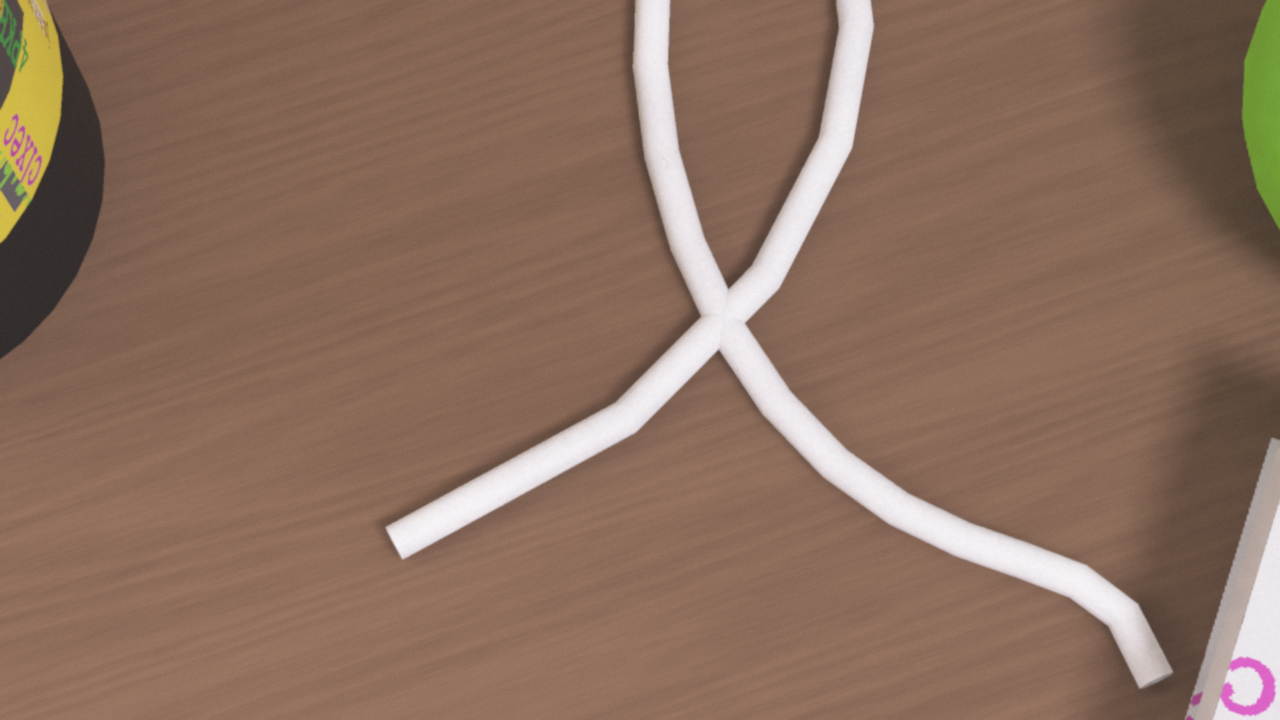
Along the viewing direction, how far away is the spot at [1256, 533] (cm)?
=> Approximately 48.5 centimeters.
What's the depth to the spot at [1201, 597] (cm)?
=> Approximately 48.9 centimeters.
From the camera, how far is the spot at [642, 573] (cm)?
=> Approximately 49.0 centimeters.
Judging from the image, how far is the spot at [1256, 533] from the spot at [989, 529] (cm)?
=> Approximately 4.6 centimeters.
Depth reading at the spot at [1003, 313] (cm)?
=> Approximately 50.4 centimeters.
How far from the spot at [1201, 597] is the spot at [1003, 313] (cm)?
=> Approximately 6.2 centimeters.
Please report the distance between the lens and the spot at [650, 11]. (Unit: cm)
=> Approximately 51.4 centimeters.
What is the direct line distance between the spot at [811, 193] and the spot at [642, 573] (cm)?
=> Approximately 7.6 centimeters.
